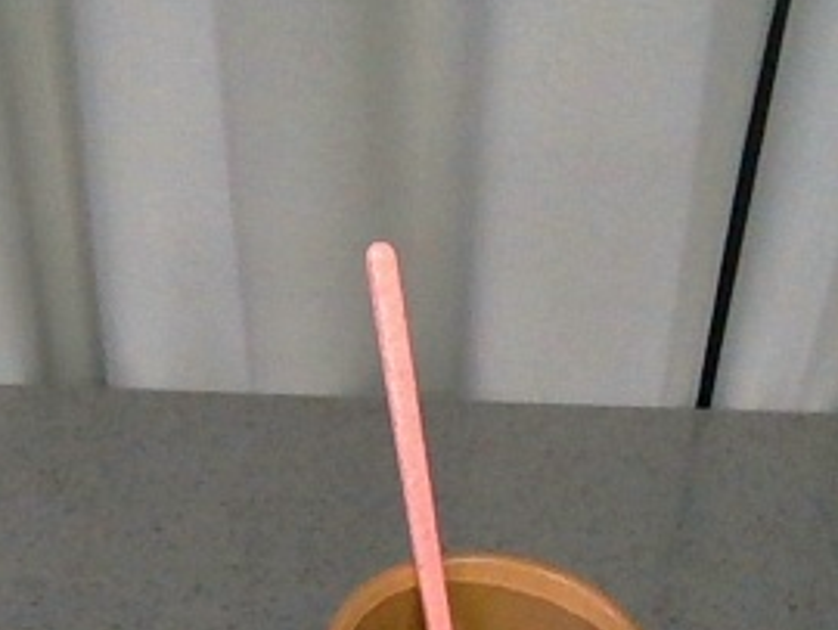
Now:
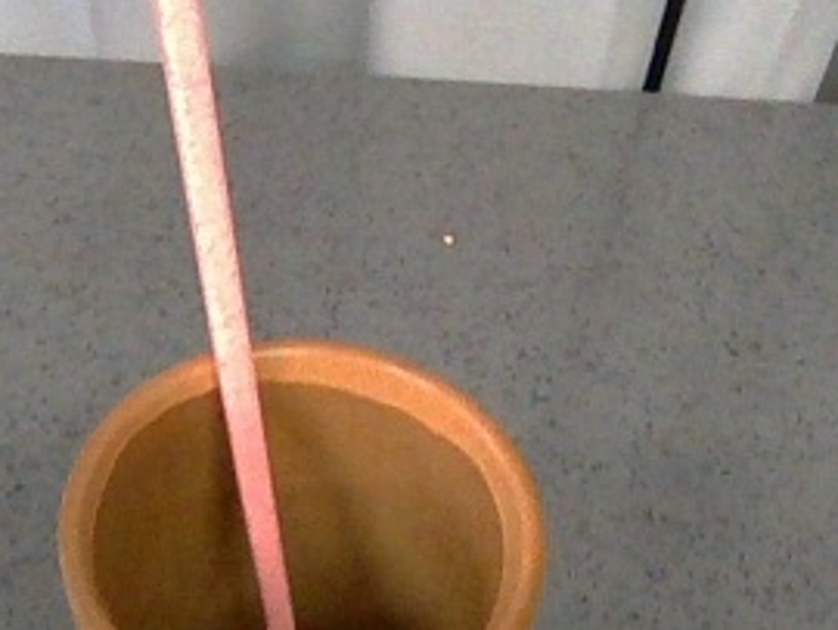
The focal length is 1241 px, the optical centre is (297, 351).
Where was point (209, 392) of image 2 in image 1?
[410, 589]
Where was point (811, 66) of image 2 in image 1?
[833, 387]
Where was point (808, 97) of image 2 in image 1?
[834, 410]
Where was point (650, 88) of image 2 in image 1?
[702, 405]
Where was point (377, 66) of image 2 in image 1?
[475, 394]
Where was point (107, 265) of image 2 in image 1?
[273, 550]
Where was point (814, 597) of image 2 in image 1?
out of view
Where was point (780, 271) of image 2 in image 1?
[825, 545]
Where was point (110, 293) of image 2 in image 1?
[277, 571]
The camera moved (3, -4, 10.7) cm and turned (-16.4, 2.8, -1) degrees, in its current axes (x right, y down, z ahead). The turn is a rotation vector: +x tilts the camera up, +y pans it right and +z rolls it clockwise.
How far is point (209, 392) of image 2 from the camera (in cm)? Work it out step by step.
In image 1: (410, 589)
Lens distortion: small
With the camera's turn undone = (410, 589) rotated by (16.4, -2.8, 1) degrees = (347, 232)
Disparity in y = 232 - 392 = -160 px
Pixels from centre = 232 - 351 = -119 px
Depth = (focal length * move down - pixels from centre * move ahead) / disparity = (1241 * (-4) - (-119) * 10.7) / (-160) = (-4964 - (-1273.3)) / (-160) = -3690.7 / (-160) = 23.1 cm
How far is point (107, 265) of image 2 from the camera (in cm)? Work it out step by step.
In image 1: (273, 550)
Lens distortion: small
With the camera's turn undone = (273, 550) rotated by (16.4, -2.8, 1) degrees = (212, 191)
Disparity in x = 212 - 107 = 105 px
Pixels from centre = 212 - 297 = -85 px
Depth = (focal length * move right - pixels from centre * move ahead) / disparity = (1241 * 3 - (-85) * 10.7) / 105 = (3723 - (-909.5)) / 105 = 4632.5 / 105 = 44.1 cm
